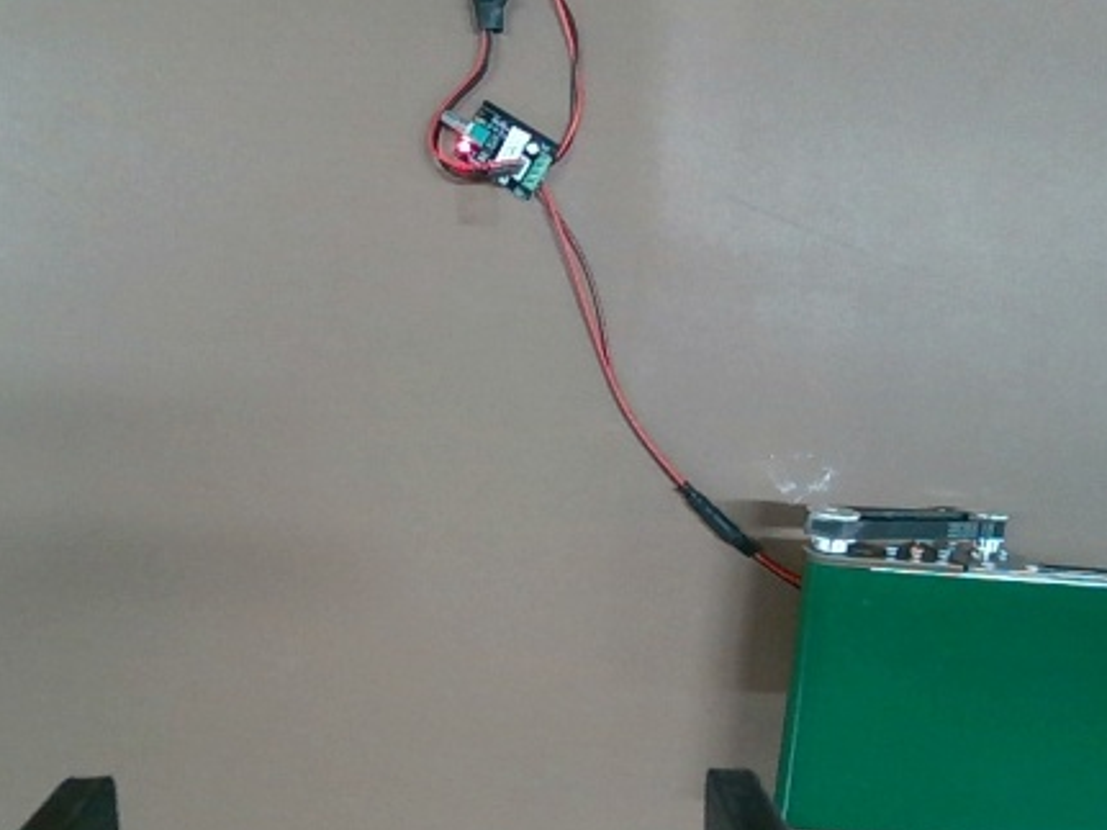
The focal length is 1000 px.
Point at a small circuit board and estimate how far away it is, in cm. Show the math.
Pixel: (499, 140)
Endpoints: (445, 113), (545, 175)
Apparent span = √((545 − 445)² + (175 − 113)²) = 118 px
Physical span ≈ 6.5 cm
Distance from the camera = focal length × physical span / apparent span = 1000 × 6.5 / 118 = 55.1 cm
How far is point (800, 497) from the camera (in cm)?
58.7
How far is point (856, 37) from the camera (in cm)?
55.2
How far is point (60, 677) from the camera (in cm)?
58.9
